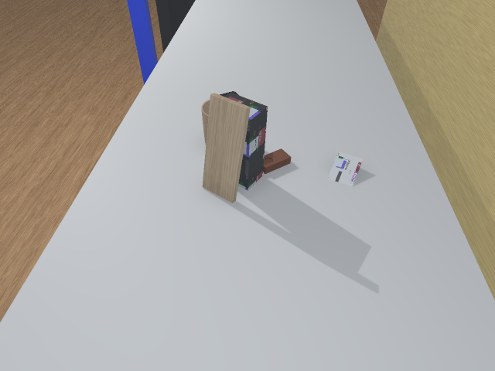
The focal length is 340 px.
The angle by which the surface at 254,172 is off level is 90 degrees.
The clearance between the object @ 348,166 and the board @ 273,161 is 79 mm.
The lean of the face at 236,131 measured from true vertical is 12 degrees.
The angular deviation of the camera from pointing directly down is 46 degrees.
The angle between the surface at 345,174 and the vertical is 69 degrees.
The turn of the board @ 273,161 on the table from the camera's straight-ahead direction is 56 degrees.
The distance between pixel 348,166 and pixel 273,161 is 146 mm.
